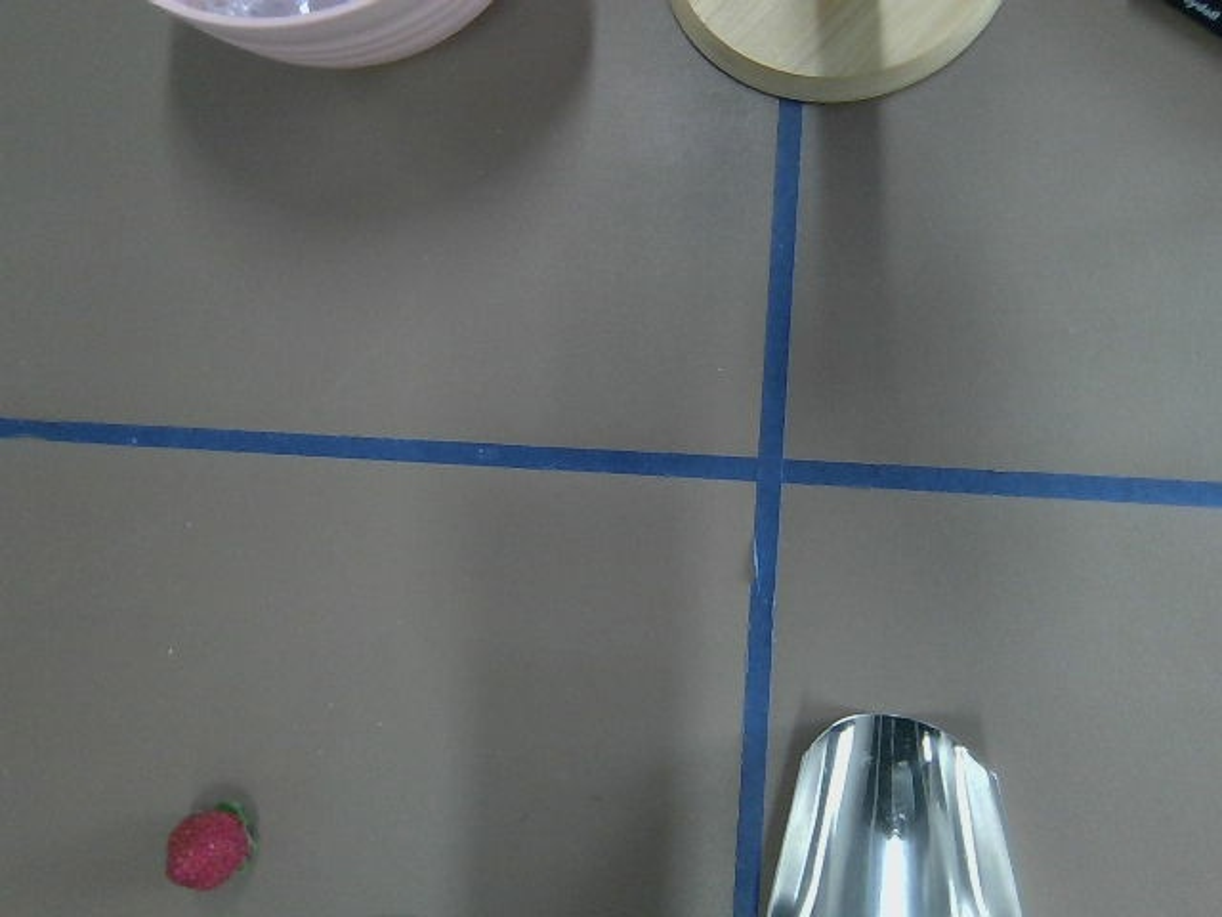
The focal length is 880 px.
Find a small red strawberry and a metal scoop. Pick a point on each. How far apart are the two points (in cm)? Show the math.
Small red strawberry: pixel (210, 849), depth ≈ 35.8 cm
Metal scoop: pixel (898, 820), depth ≈ 33.0 cm
Difference in the image plane ≈ 27.1 cm
Depth difference = 35.8 - 33.0 = 2.8 cm
Straight-line distance = sqrt(difference in the image plane^2 + depth difference^2) = sqrt(27.1^2 + 2.8^2) = 27.2 cm
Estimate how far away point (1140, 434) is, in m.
0.346
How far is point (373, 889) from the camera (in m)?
0.372
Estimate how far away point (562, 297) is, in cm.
38.3
